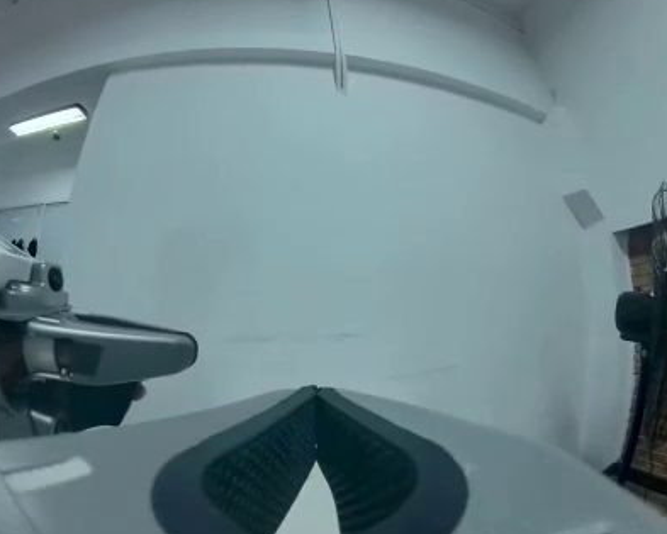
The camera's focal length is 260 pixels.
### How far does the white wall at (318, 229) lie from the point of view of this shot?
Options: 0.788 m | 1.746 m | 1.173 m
0.788 m

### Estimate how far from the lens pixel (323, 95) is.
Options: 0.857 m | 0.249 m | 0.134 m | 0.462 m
0.857 m

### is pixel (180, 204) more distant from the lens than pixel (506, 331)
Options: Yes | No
No

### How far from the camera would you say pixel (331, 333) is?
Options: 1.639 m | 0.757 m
0.757 m

